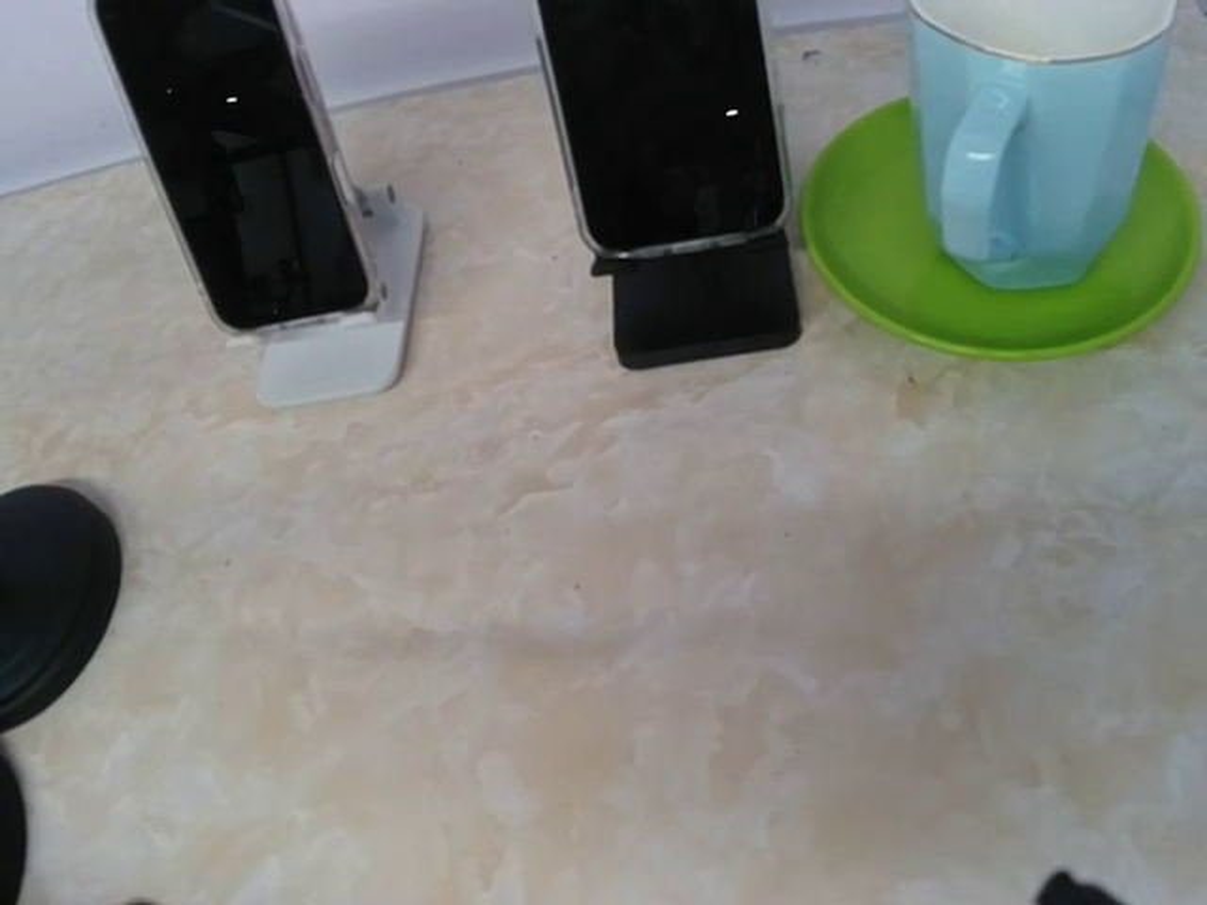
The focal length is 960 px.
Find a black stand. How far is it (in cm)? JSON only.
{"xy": [719, 302], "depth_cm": 36.2}
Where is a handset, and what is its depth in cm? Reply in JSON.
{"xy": [240, 149], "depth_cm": 33.4}
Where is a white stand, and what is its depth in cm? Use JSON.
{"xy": [342, 359], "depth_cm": 39.6}
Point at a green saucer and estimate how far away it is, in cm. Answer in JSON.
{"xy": [874, 246], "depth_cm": 36.0}
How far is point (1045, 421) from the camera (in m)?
0.308
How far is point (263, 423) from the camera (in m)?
0.396
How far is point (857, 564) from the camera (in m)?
0.297
